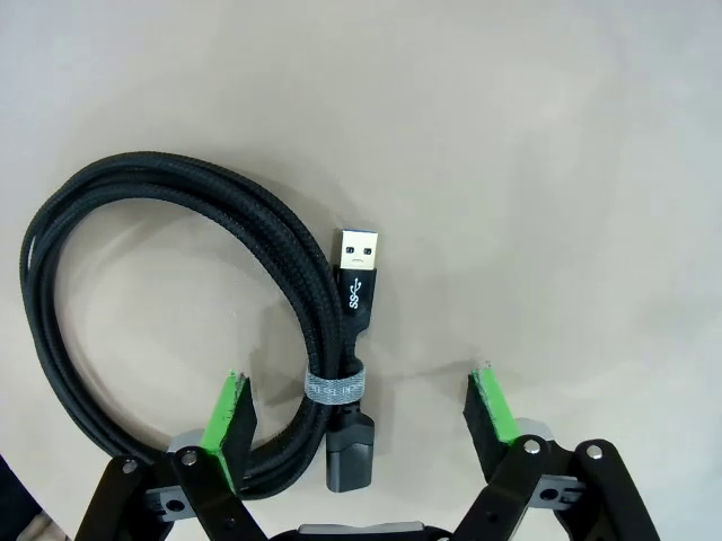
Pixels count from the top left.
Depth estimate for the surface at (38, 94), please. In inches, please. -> 4.7 in
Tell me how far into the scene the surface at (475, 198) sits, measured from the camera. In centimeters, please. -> 12.9 cm
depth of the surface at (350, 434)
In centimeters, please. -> 13.7 cm
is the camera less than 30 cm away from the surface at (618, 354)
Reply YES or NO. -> YES
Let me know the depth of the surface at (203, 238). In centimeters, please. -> 13.6 cm
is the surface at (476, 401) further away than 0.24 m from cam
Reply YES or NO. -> NO
